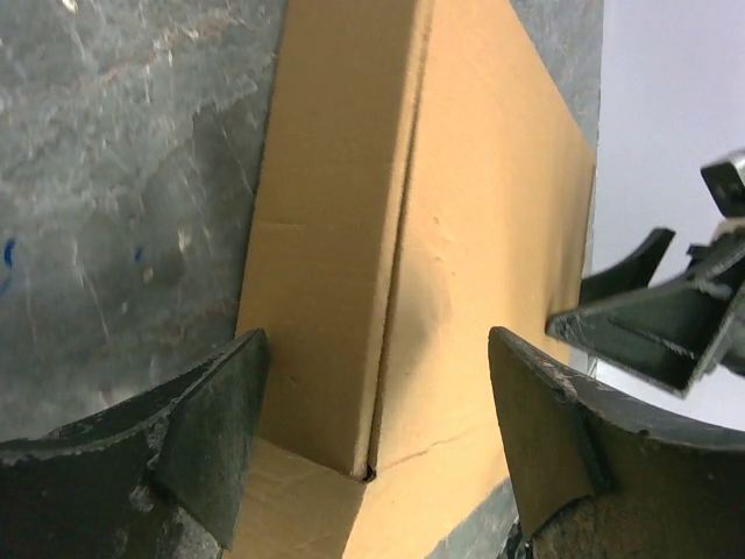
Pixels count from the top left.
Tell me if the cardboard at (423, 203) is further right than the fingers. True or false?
True.
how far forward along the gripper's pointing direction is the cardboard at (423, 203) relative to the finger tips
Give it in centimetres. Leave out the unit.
2.7
